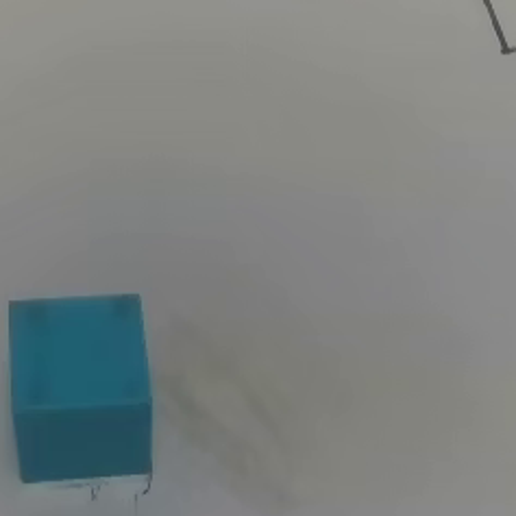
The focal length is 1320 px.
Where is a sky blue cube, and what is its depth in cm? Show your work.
Location: (79, 351)
Edges: (76, 299), (85, 477)
Size in the image = √((85 − 76)² + (477 − 299)²) = 178 px
Real size ≈ 5.2 cm
Depth = focal length × real size ÷ size in the image = 1320 × 5.2 ÷ 178 = 38.6 cm
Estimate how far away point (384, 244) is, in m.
0.449
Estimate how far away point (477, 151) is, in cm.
47.6
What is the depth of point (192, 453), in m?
0.399
